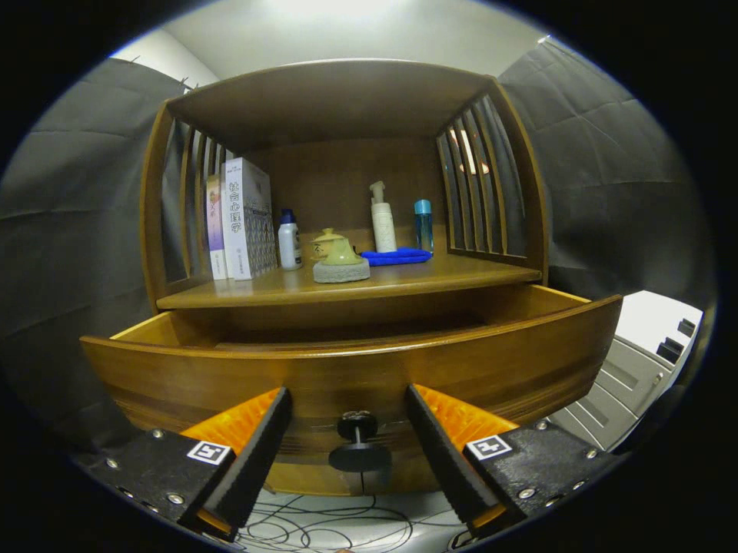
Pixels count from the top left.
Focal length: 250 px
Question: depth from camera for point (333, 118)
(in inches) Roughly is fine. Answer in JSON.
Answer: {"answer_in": 17}

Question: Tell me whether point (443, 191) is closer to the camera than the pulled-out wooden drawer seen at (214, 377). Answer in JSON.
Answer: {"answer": false}

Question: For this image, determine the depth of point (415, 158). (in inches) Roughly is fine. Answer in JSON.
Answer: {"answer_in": 23}

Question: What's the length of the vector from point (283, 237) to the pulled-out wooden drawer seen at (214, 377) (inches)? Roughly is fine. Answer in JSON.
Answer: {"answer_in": 15}

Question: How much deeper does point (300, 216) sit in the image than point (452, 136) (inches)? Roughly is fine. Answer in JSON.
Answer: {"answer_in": 5}

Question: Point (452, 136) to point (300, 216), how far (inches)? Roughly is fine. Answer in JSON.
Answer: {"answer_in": 17}

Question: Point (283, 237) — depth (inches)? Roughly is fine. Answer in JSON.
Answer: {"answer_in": 18}

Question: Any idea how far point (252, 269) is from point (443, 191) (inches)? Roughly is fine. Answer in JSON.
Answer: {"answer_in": 19}

